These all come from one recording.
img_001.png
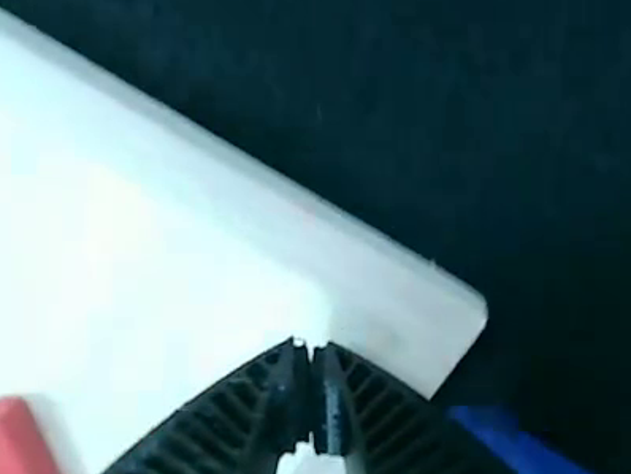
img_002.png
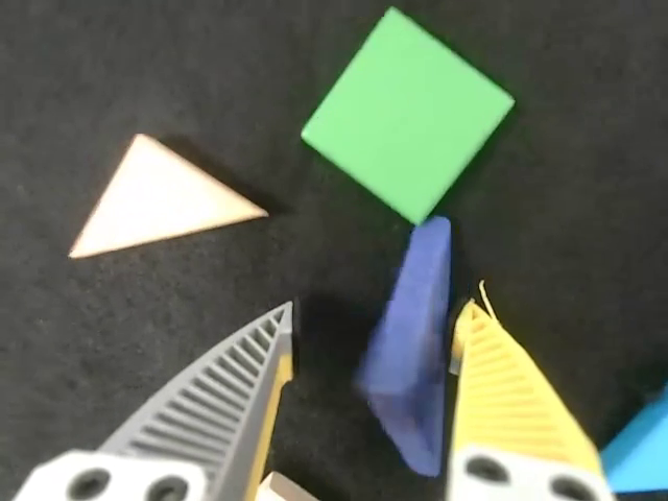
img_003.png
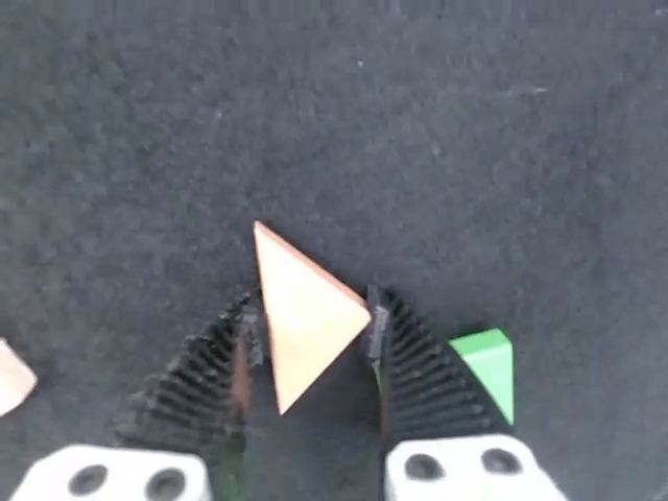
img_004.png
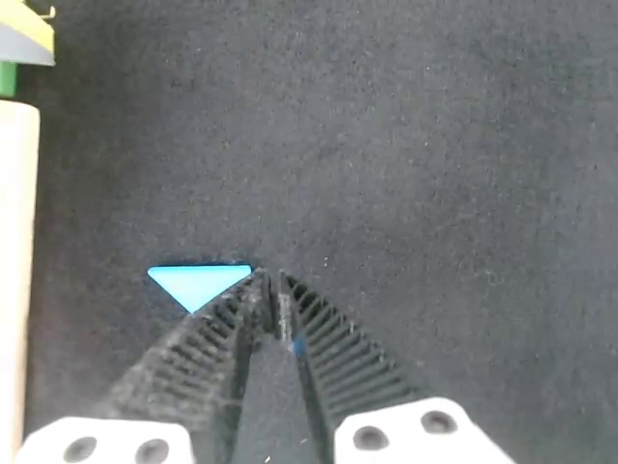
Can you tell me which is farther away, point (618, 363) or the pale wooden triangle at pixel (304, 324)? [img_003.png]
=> point (618, 363)
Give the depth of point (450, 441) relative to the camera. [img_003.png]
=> ~0.079m
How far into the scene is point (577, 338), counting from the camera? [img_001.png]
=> ~0.131m
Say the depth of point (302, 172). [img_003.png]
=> ~0.120m
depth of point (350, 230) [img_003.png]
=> ~0.127m
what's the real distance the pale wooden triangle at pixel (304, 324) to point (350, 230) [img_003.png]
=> ~0.028m
